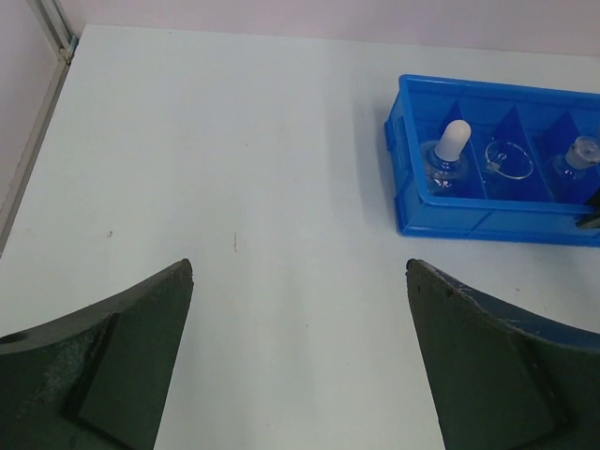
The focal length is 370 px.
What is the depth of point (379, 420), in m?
0.344
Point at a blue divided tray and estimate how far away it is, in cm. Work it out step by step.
Position in the image: (538, 119)
Endpoints: (489, 239), (498, 84)
Size in pixels = sqrt((498 - 489)**2 + (239 - 84)**2) = 155 px
True size ~ 20.2 cm
Distance = focal length * true size / size in pixels = 370 * 20.2 / 155 = 48.2 cm
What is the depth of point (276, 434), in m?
0.329
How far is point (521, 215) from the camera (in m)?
0.403
